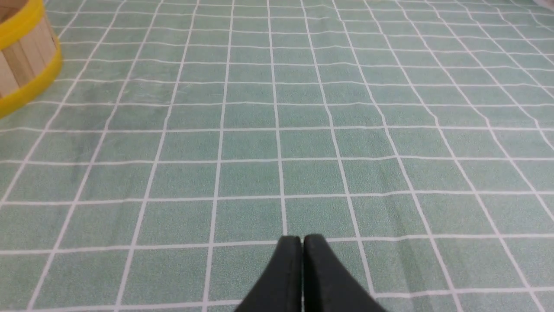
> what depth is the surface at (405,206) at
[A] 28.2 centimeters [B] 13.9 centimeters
[A]
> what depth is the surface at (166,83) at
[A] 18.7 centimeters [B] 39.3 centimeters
[B]
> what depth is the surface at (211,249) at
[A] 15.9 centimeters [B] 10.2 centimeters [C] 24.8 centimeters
[C]
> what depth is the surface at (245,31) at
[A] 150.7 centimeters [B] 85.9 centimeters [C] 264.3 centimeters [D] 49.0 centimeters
[D]
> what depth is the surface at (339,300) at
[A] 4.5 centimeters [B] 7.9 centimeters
[B]
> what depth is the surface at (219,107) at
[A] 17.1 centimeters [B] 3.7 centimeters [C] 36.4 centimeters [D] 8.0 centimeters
[C]
